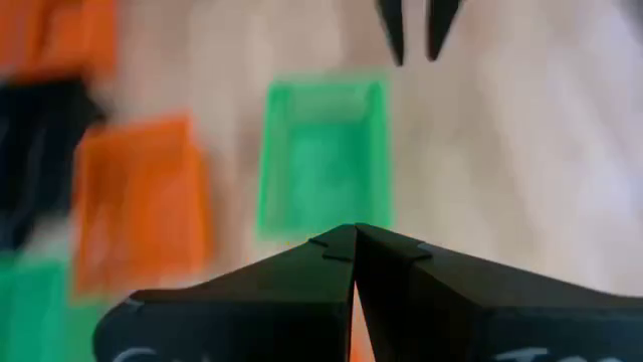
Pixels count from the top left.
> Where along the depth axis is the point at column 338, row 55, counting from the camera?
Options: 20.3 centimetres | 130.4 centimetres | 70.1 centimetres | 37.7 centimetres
37.7 centimetres
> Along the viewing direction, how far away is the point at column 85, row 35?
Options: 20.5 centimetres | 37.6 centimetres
37.6 centimetres
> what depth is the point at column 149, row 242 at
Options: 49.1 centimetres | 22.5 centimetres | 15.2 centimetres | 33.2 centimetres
33.2 centimetres
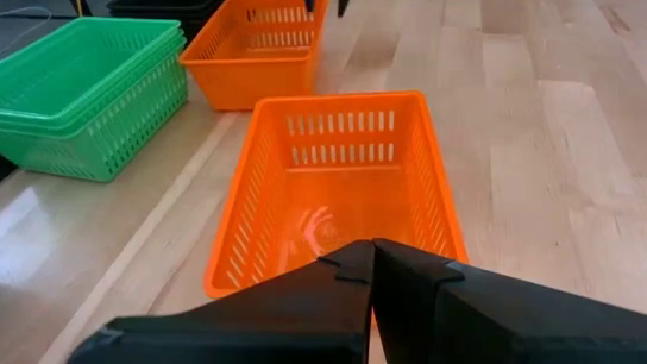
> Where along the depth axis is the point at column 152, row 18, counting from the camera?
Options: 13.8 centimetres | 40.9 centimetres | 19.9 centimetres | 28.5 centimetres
40.9 centimetres
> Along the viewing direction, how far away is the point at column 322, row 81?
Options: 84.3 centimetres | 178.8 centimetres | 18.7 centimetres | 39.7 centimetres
39.7 centimetres
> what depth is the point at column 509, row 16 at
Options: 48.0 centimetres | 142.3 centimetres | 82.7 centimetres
48.0 centimetres
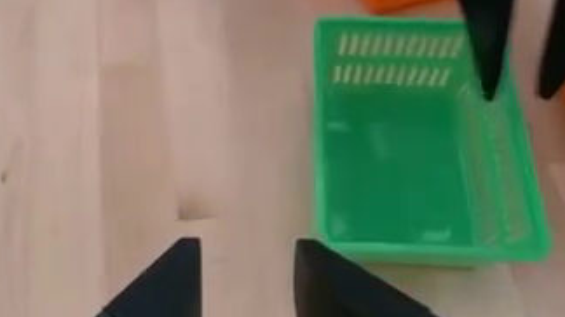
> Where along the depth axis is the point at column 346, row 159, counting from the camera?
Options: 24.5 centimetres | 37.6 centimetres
37.6 centimetres
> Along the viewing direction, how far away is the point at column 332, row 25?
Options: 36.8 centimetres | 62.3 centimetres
36.8 centimetres
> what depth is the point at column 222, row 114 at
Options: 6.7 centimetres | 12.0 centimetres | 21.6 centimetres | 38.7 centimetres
38.7 centimetres
